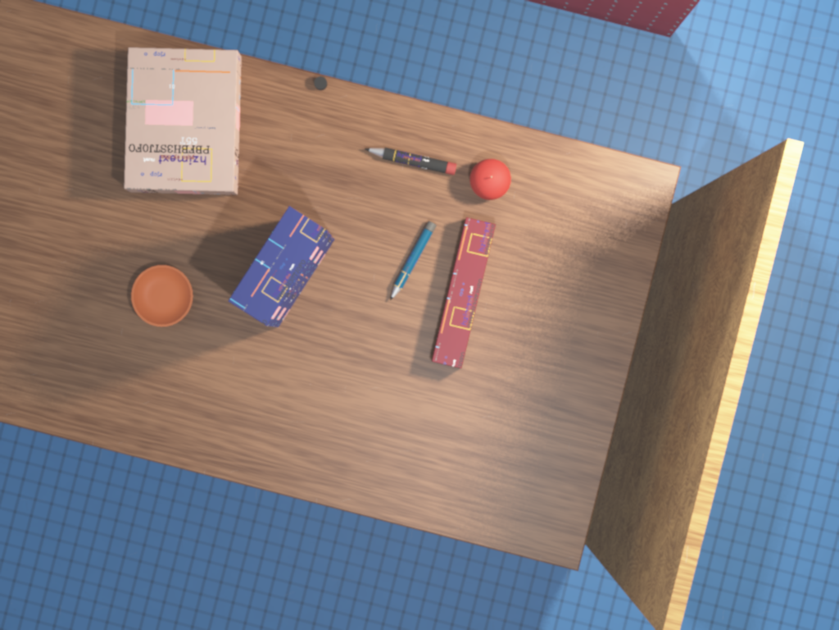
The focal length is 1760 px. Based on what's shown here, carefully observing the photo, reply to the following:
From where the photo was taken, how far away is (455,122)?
2.586m

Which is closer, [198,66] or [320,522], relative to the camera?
[198,66]

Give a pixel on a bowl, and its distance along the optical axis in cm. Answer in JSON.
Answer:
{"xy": [161, 295], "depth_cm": 257.7}

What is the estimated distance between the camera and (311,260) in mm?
2427

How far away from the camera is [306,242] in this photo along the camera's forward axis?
237.7 cm

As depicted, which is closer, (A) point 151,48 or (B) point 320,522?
(A) point 151,48

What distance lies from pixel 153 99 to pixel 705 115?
124.8 centimetres

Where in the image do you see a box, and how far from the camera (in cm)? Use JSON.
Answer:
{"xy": [183, 120], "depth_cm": 252.7}

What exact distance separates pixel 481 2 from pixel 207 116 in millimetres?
988

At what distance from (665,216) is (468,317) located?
0.328 meters

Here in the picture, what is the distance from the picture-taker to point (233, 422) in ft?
8.459

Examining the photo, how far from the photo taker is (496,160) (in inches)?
100.21

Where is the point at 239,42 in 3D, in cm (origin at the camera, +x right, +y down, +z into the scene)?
(-34.3, -51.9, 336.4)

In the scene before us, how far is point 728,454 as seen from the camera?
131.89 inches

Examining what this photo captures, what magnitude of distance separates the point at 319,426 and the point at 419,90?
3.252 feet

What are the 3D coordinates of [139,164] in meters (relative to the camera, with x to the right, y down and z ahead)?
(-0.401, -0.215, 2.526)

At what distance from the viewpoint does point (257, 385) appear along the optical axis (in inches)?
101.55

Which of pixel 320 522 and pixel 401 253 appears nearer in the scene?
pixel 401 253

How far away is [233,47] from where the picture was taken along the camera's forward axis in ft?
11.035
